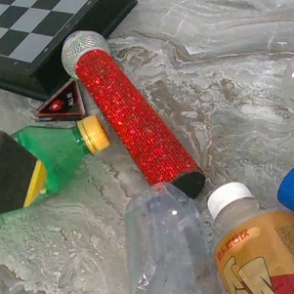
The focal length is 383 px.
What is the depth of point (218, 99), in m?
0.35
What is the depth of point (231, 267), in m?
0.21
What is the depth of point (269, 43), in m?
0.36
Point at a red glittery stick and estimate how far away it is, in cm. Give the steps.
Pixel: (132, 116)
Edges: (118, 137), (154, 110)
Apparent size = √((154 − 118)² + (137 − 110)²) = 45 px
True size ≈ 3.7 cm
Depth = focal length × true size ÷ apparent size = 383 × 3.7 ÷ 45 = 31.5 cm
